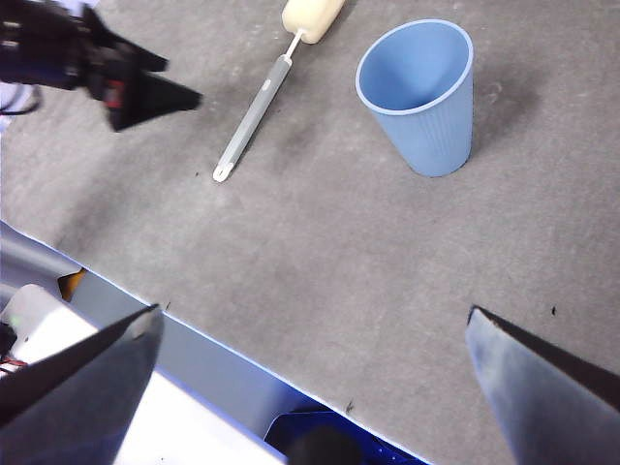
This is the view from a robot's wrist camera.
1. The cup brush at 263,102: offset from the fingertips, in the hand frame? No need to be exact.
Left by 0.06 meters / up by 0.03 meters / forward by 0.41 meters
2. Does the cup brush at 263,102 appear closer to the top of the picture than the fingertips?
Yes
